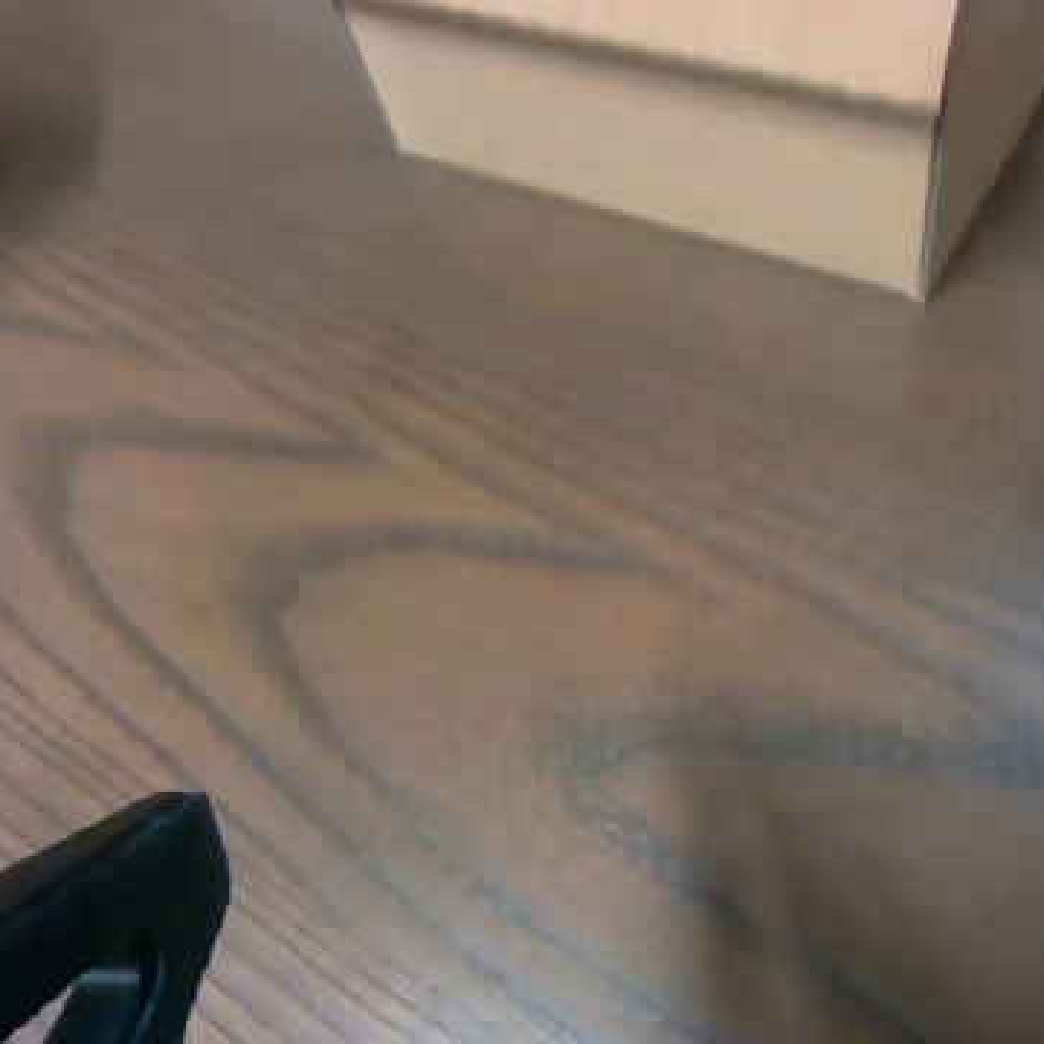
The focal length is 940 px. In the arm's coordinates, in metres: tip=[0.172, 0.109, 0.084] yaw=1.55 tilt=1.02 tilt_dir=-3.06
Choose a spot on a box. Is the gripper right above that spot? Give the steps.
Box: at (796, 129)
Going straight down, the gripper lands at: (746, 987)
Error right in the image ≈ 0.024 m
Error up in the image ≈ 0.182 m
Image right, in the arm's axes = (cos(yaw), sin(yaw)) = (cos(1.55), sin(1.55)) = (0.021, 1.000)
Image up, in the arm's axes = (-sin(yaw), cos(yaw)) = (-1.000, 0.021)
Move = error right · image right + error up · image up = 0.024 · (0.021, 1.000) + 0.182 · (-1.000, 0.021) = (-0.181, 0.028) m
Goal = tip + move = (0.172, 0.109) + (-0.181, 0.028) = (-0.009, 0.137) m
Distance to move = √((-0.181)² + 0.028²) = 0.183 m
Lined up (within 0.02 m)? 0.183 ≥ 0.02, so no
